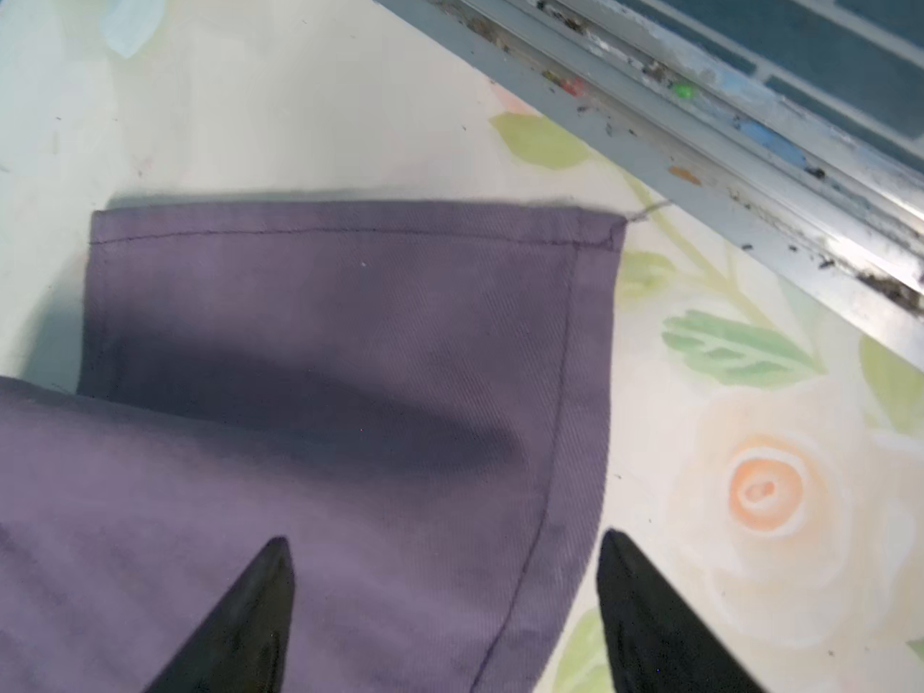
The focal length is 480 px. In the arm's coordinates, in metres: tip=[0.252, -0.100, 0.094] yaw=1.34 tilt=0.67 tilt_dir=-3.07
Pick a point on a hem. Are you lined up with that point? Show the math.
Hem: at (335, 217)
Spot straight below the gripper: (483, 467)
Offset right in the image ≈ -0.059 m
Offset up in the image ≈ 0.090 m
Image right, in the arm's axes = (cos(yaw), sin(yaw)) = (cos(1.34), sin(1.34)) = (0.229, 0.973)
Image up, in the arm's axes = (-sin(yaw), cos(yaw)) = (-0.973, 0.229)
Move = offset right · image right + offset up · image up = -0.059 · (0.229, 0.973) + 0.090 · (-0.973, 0.229) = (-0.101, -0.037) m
Goal = tip + move = (0.252, -0.100) + (-0.101, -0.037) = (0.151, -0.137) m
Length of the move = √((-0.101)² + (-0.037)²) = 0.108 m
Lined up (within 0.02 m)? 0.108 ≥ 0.02, so no
